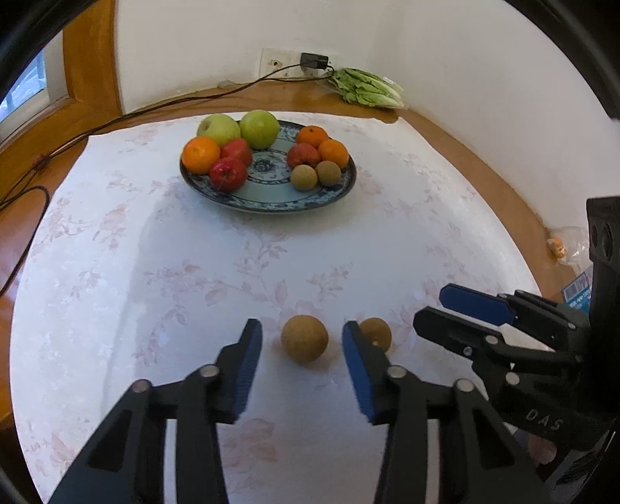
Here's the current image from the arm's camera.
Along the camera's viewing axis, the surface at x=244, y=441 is 99 millimeters out.
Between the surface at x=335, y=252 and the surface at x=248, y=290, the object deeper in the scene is the surface at x=335, y=252.
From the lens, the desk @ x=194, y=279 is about 148 millimeters away.
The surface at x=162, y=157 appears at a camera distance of 217 millimeters.
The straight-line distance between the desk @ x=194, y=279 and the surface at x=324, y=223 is 114 millimeters.
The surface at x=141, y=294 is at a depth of 133 millimeters.
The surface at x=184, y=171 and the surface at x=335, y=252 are 149 millimeters apart.
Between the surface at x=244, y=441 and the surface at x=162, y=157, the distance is 279 millimeters.
